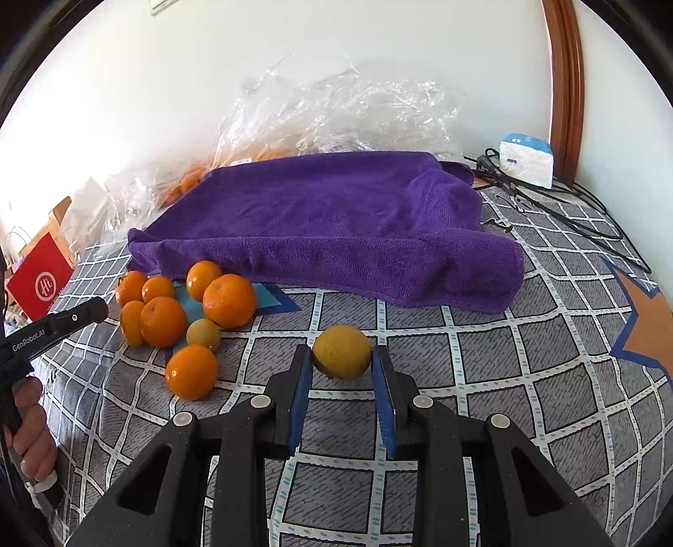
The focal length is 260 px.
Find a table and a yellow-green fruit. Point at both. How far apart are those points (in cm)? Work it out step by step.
Table: at (505, 379), depth ≈ 11.6 cm
Yellow-green fruit: at (342, 352), depth ≈ 10.7 cm
Gap across the image ≈ 9.3 cm
Depth gap = 11.6 - 10.7 = 0.9 cm
Distance = sqrt(gap across the image^2 + depth gap^2) = sqrt(9.3^2 + 0.9^2) = 9.3 cm
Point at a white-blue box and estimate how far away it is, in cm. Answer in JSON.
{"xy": [526, 160], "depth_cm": 27.4}
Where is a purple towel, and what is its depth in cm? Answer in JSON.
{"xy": [337, 227], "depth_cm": 23.4}
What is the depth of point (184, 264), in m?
0.205
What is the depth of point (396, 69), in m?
0.335
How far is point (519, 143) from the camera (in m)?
0.271
